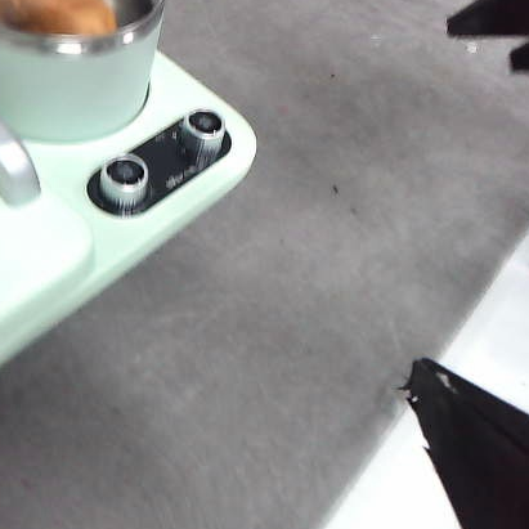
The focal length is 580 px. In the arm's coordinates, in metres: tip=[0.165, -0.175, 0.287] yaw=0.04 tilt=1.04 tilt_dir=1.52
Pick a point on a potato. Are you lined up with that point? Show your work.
Potato: pixel (50, 4)
Going straight down, the gripper lands: below the image
Offset right in the image ≈ -0.082 m
Offset up in the image ≈ 0.318 m
Image right, in the arm's axes = (cos(yaw), sin(yaw)) = (cos(0.04), sin(0.04)) = (0.999, 0.040)
Image up, in the arm's axes = (-sin(yaw), cos(yaw)) = (-0.040, 0.999)
Move = offset right × image right + offset up × image up = -0.082 × (0.999, 0.040) + 0.318 × (-0.040, 0.999) = (-0.095, 0.314) m
Target = tip + move = (0.165, -0.175) + (-0.095, 0.314) = (0.070, 0.139) m
Length of the move = √((-0.095)² + 0.314²) = 0.328 m
Lined up (within 0.02 m)? 0.328 ≥ 0.02, so no
